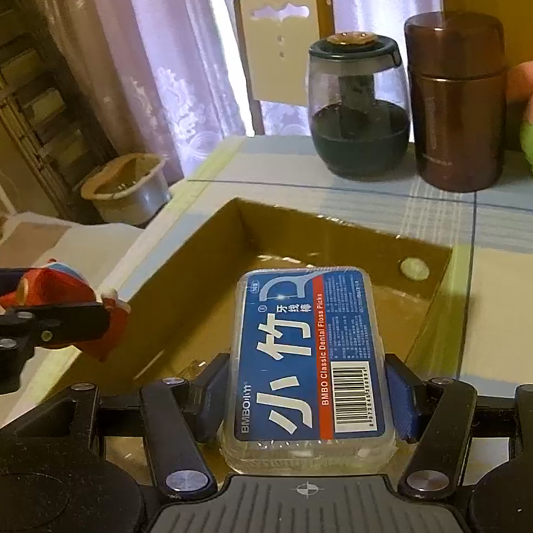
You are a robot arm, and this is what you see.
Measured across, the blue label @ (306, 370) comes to 1.7 inches.
